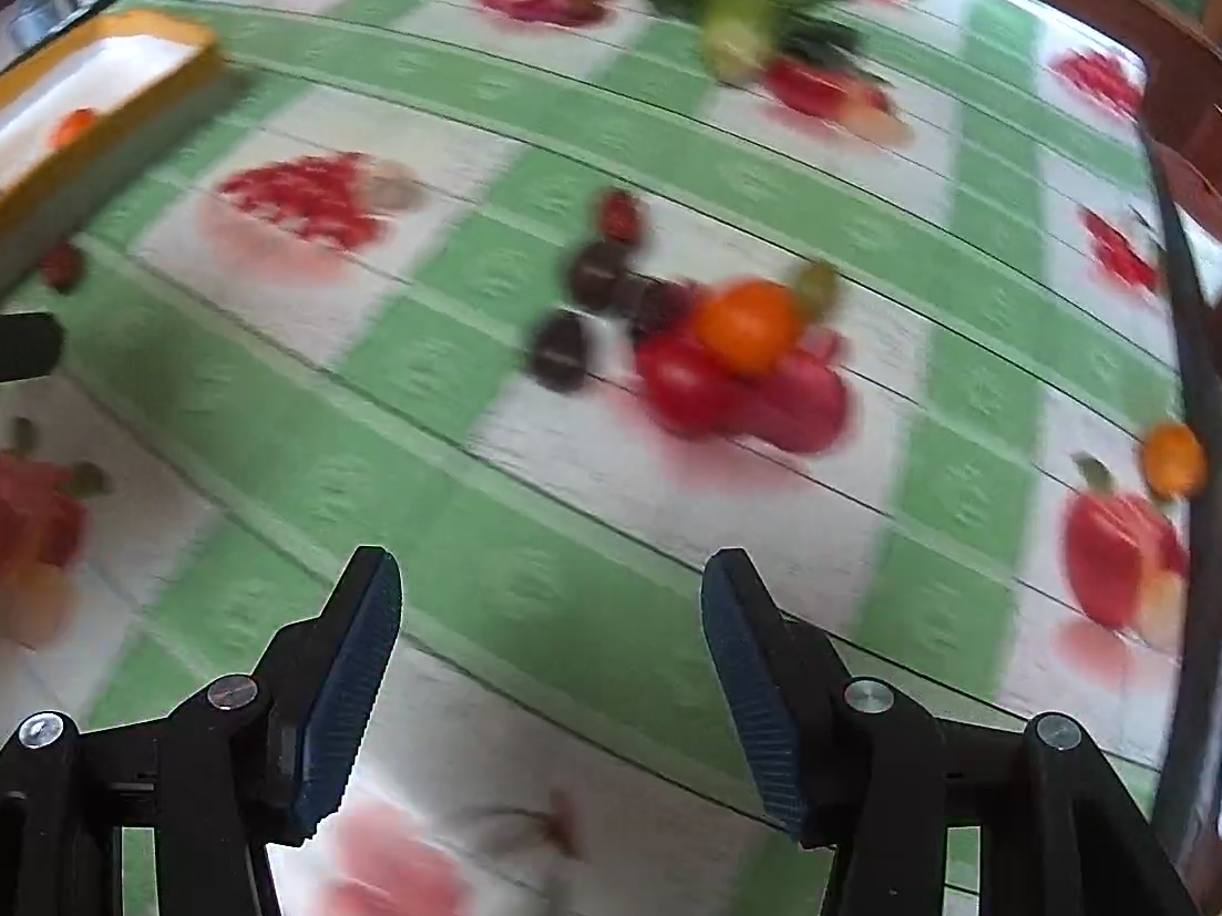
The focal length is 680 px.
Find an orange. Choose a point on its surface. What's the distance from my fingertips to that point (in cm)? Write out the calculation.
Where the fingertips would meet: at (549, 573), depth ≈ 12.9 cm
Orange: at (749, 323), depth ≈ 21.1 cm
Forward = object depth - fingertip depth = 21.1 - 12.9 = 8.2 cm
Right of the fingertips ≈ 6.5 cm
Down from the fingertips ≈ -5.6 cm
Straight-line distance = sqrt(forward^2 + right^2 + down^2) = sqrt(8.2^2 + 6.5^2 + (-5.6)^2) = 11.9 cm
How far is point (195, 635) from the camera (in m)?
0.180
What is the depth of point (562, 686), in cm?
17.7
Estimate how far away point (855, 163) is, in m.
0.298
